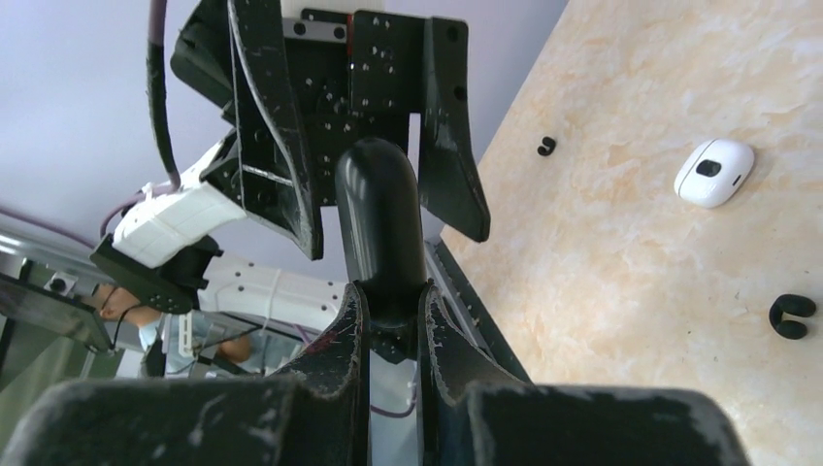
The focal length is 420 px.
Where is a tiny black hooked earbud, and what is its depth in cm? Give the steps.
Location: (796, 305)
Edges: (782, 336), (798, 296)
Apparent size = √((798 - 782)² + (336 - 296)²) = 43 px
Real size ≈ 2.6 cm
Depth = focal length · real size / apparent size = 420 · 2.6 / 43 = 25.4 cm
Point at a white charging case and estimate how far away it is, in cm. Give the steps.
Location: (715, 170)
Edges: (690, 156), (738, 187)
Apparent size = √((738 - 690)² + (187 - 156)²) = 57 px
Real size ≈ 4.2 cm
Depth = focal length · real size / apparent size = 420 · 4.2 / 57 = 30.9 cm
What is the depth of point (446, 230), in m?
0.79
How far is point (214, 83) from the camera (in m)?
0.29
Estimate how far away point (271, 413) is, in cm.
3.2
